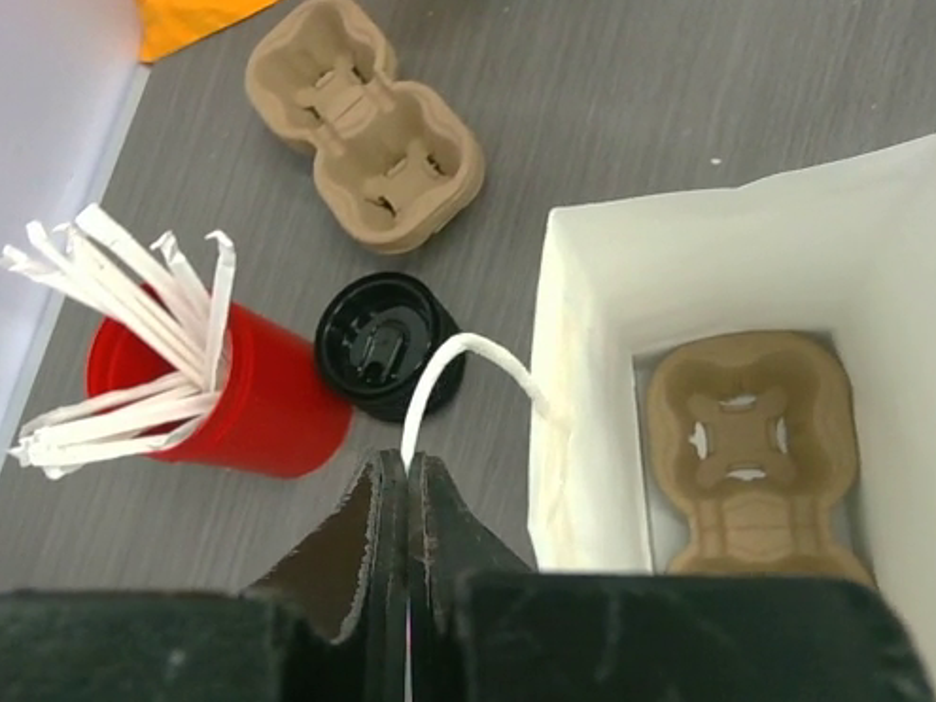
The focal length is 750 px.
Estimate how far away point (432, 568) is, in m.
0.087
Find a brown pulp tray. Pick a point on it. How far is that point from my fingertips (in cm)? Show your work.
Where the fingertips would meet: pixel (404, 470), depth ≈ 14.9 cm
Brown pulp tray: pixel (751, 441), depth ≈ 43.6 cm
Ahead = object depth - fingertip depth = 43.6 - 14.9 = 28.7 cm
Right of the fingertips ≈ 19.8 cm
Down from the fingertips ≈ 1.9 cm
Total distance = √(ahead² + right² + down²) = √(28.7² + 19.8² + 1.9²) = 34.9 cm
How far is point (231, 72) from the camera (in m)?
0.655
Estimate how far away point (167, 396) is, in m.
0.459
